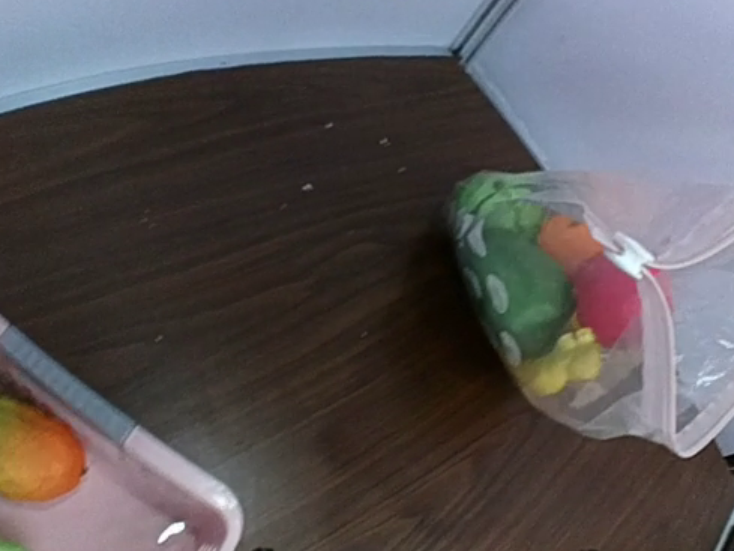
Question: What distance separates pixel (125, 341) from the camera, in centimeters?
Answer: 29.9cm.

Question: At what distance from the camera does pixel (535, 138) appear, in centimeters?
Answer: It's 64.2cm away.

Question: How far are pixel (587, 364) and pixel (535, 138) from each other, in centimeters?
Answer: Somewhere around 43.9cm.

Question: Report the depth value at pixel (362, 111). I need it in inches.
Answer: Pixel (362, 111) sits about 19.8in away.

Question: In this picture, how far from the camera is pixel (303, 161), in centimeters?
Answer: It's 43.5cm away.

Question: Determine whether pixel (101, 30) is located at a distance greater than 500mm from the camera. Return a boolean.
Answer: false

